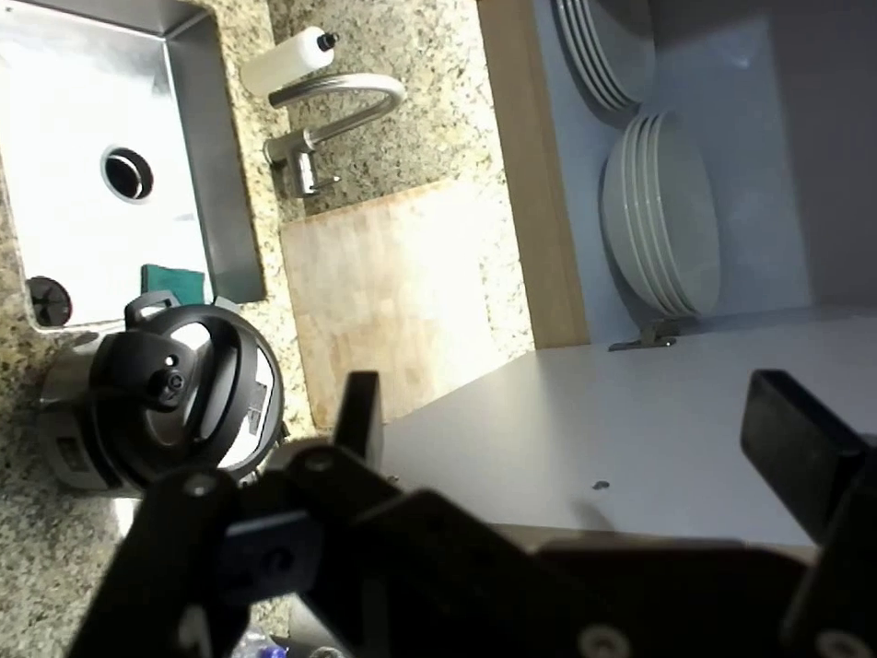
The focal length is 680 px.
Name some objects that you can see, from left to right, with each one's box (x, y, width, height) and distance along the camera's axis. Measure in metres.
1. black pressure cooker: [38, 291, 247, 205], 0.761 m
2. green sponge: [141, 264, 64, 40], 1.205 m
3. white bottle: [240, 26, 98, 70], 1.091 m
4. metal faucet: [263, 73, 142, 124], 1.185 m
5. wooden cutting board: [281, 182, 221, 247], 1.109 m
6. white plate: [555, 0, 69, 110], 0.704 m
7. white plate: [567, 0, 68, 111], 0.712 m
8. white plate: [577, 0, 79, 101], 0.772 m
9. white plate: [601, 123, 65, 189], 0.716 m
10. white plate: [634, 115, 63, 201], 0.683 m
11. white plate: [651, 112, 70, 202], 0.743 m

